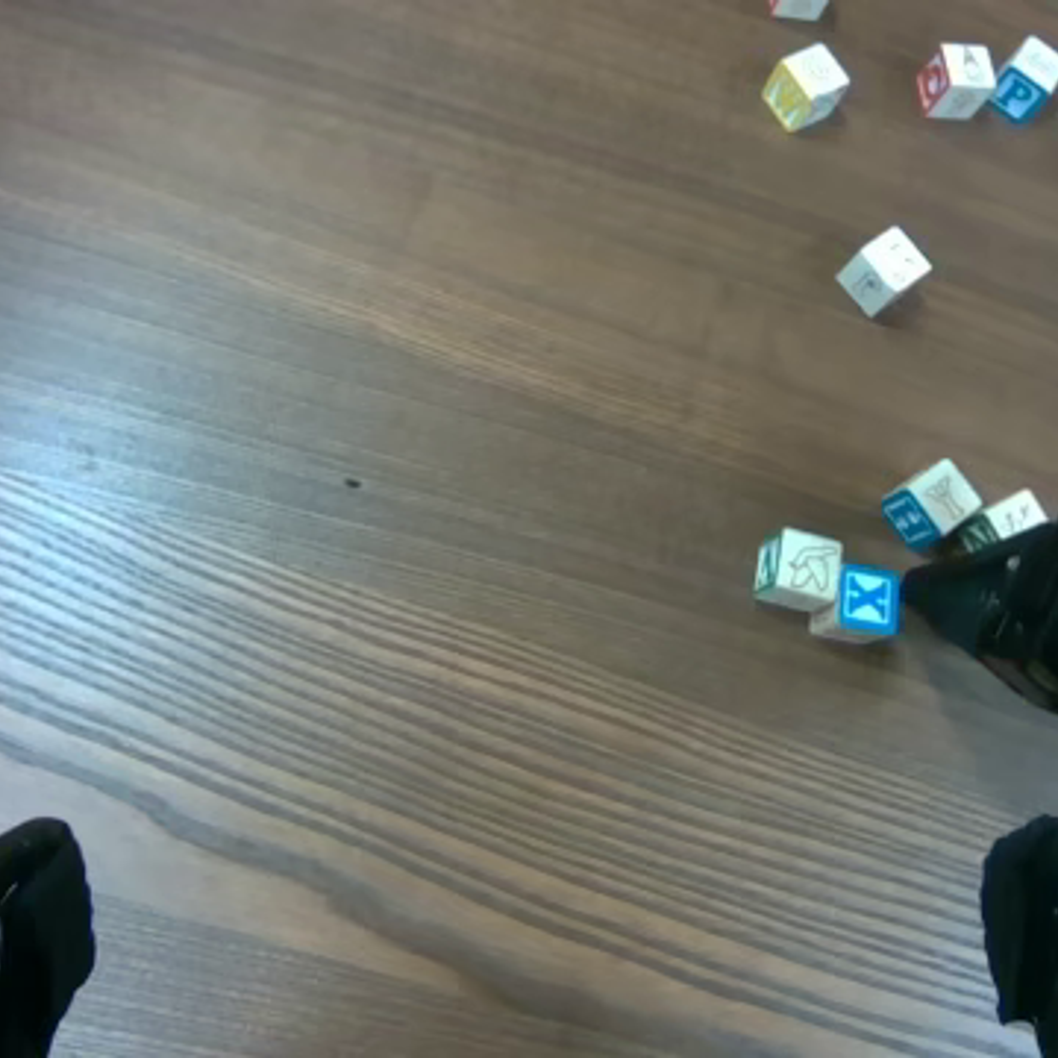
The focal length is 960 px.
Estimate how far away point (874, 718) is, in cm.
45.8
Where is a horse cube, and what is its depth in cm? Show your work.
Position in the image: (953, 77)
Edge pixels: (918, 82), (994, 82)
Size in pixels = 994 - 918 = 76 px
Actual size ≈ 4.2 cm
Distance = focal length × actual size / size in pixels = 960 × 4.2 / 76 = 53.1 cm
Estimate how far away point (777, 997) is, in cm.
41.5
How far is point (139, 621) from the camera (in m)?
0.410
